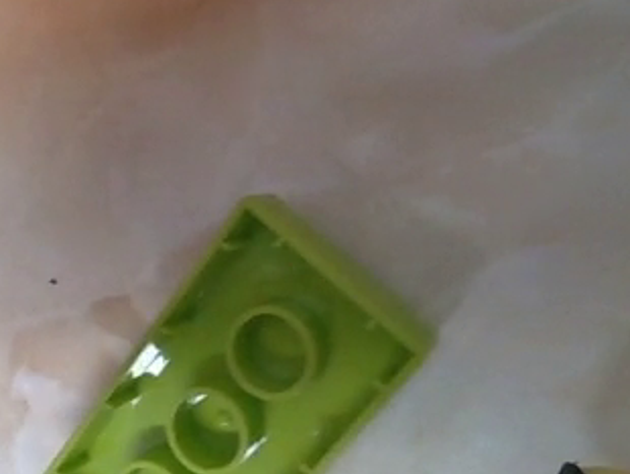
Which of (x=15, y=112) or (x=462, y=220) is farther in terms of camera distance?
(x=15, y=112)

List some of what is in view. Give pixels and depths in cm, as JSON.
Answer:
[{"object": "lime green lego", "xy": [234, 411], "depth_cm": 11.4}]

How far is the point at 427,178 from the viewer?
0.115 m

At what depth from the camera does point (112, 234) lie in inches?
5.22

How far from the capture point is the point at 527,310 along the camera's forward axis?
11.2cm

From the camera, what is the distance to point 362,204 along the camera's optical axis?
0.118 metres

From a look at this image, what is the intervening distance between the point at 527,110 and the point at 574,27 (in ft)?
0.039

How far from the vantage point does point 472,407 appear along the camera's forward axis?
0.116 metres

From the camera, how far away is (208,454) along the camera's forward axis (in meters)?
0.118

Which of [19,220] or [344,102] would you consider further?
[19,220]

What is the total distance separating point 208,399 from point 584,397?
0.051 meters

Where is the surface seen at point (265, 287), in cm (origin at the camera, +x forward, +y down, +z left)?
(11.4, 0.7, 0.7)

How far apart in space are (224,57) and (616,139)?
0.056m

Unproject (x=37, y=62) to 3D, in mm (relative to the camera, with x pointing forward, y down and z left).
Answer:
(134, -31, 49)

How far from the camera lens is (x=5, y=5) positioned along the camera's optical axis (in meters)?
0.136

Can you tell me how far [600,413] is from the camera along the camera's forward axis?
0.111 m

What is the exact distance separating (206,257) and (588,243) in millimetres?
50
